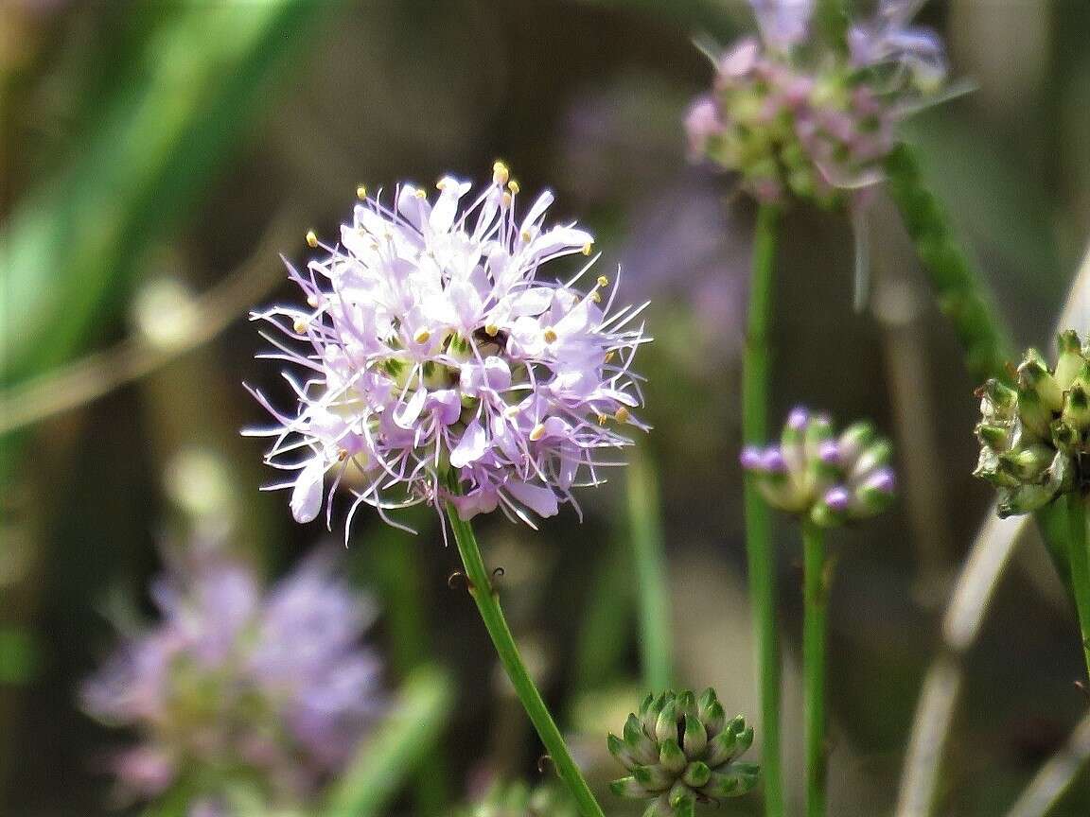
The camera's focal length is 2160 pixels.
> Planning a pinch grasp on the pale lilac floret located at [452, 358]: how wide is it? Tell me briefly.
The pale lilac floret located at [452, 358]: about 1.0 in.
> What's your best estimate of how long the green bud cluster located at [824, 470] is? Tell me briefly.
Roughly 0.4 in.
